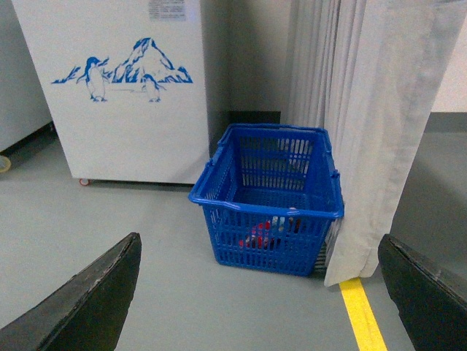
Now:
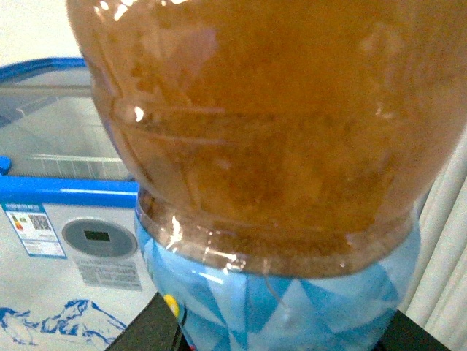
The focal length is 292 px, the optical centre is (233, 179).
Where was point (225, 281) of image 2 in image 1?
out of view
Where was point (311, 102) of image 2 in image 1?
out of view
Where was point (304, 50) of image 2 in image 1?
out of view
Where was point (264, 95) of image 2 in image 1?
out of view
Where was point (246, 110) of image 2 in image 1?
out of view
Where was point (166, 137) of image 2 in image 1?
out of view
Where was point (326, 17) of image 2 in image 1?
out of view
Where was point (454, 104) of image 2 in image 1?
out of view
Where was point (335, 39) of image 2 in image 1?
out of view
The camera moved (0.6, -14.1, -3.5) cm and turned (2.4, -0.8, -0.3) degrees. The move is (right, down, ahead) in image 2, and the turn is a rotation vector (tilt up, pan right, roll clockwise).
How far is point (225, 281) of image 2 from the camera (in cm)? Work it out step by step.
In image 1: out of view, so can't triangulate
Depth: about 5.5 cm
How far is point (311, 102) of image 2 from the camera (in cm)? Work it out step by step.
In image 1: out of view, so can't triangulate
Depth: about 7.3 cm
